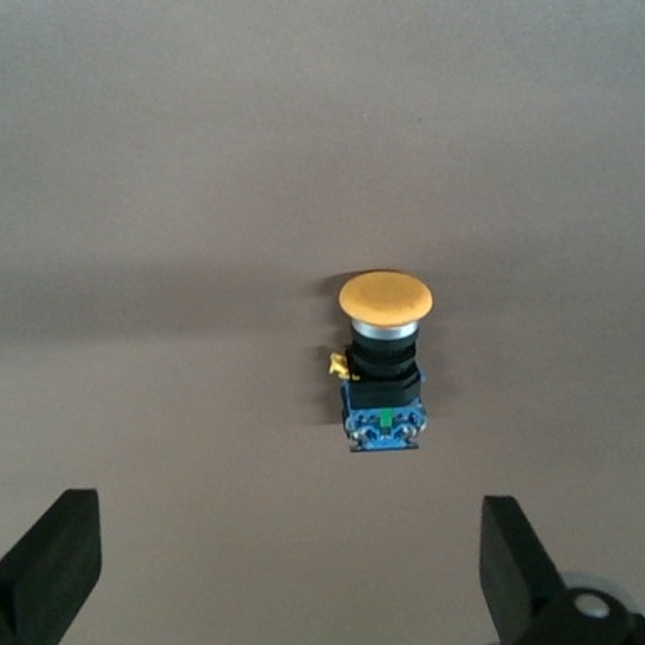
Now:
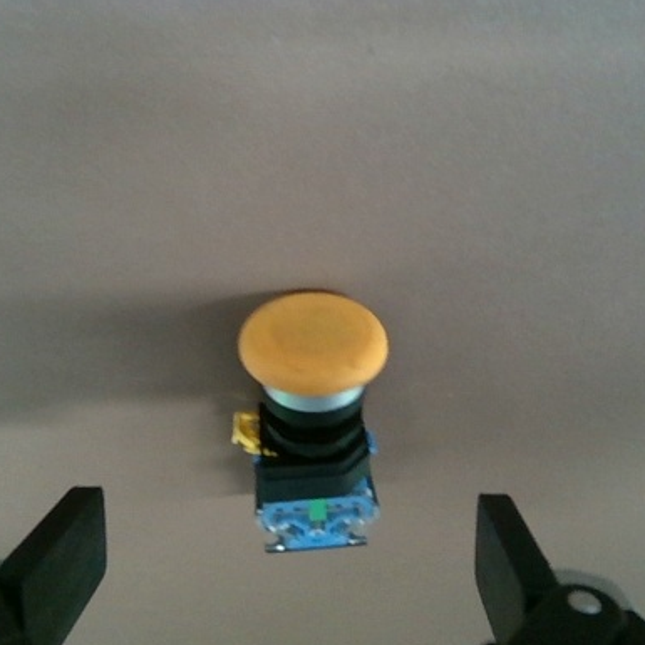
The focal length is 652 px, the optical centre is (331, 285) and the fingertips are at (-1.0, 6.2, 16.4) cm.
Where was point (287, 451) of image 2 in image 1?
[366, 372]
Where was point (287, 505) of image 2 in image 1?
[366, 412]
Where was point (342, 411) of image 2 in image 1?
[403, 340]
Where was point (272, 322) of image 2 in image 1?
[359, 285]
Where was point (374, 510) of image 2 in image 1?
[424, 419]
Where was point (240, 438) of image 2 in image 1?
[336, 367]
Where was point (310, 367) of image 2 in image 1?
[383, 308]
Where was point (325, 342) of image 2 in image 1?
[393, 295]
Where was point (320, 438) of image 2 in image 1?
[389, 361]
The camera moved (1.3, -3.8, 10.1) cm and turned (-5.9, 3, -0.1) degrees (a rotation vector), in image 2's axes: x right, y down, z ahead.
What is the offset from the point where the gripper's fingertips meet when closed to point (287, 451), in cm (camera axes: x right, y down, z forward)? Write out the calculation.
Same point in image 1: (366, 372)
Lens distortion: small
Corrected for the turn = (366, 372) rotated by (5.9, -3, 0.1) degrees = (332, 304)
Parallax in y = 304 - 451 = -147 px
Pixels from centre = 304 - 285 = 19 px
Depth = (focal length · move down - pixels from centre · move ahead) / parallax = (652 · (-3.8) - 19 · 10.1) / (-147) = (-2477.6 - 191.9) / (-147) = -2669.5 / (-147) = 18.2 cm
Right of the camera = (x - centre x) · depth / focal length = (287 - 331) · 18.2 / 652 = -1.2 cm
Down from the camera = (y - centre y) · depth / focal length = (451 - 285) · 18.2 / 652 = 4.6 cm
From the fingertips = (right, down, depth) - fingertips = (-1.2, 4.6, 18.2) - (-1.0, 6.2, 16.4) = (-0.2, -1.6, 1.8) cm
Would the fingertips close on that exact spot? no
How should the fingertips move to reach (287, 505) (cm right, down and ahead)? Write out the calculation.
Same point in image 1: (366, 412)
Lens distortion: small
Corrected for the turn = (366, 412) rotated by (5.9, -3, 0.1) degrees = (331, 343)
Parallax in y = 343 - 505 = -162 px
Pixels from centre = 343 - 285 = 58 px
Depth = (focal length · move down - pixels from centre · move ahead) / parallax = (652 · (-3.8) - 58 · 10.1) / (-162) = (-2477.6 - 585.8) / (-162) = -3063.4 / (-162) = 18.9 cm
Right of the camera = (x - centre x) · depth / focal length = (287 - 331) · 18.9 / 652 = -1.3 cm
Down from the camera = (y - centre y) · depth / focal length = (505 - 285) · 18.9 / 652 = 6.4 cm
From the fingertips = (right, down, depth) - fingertips = (-1.3, 6.4, 18.9) - (-1.0, 6.2, 16.4) = (-0.3, 0.2, 2.5) cm
Would the fingertips close on that exact spot? no
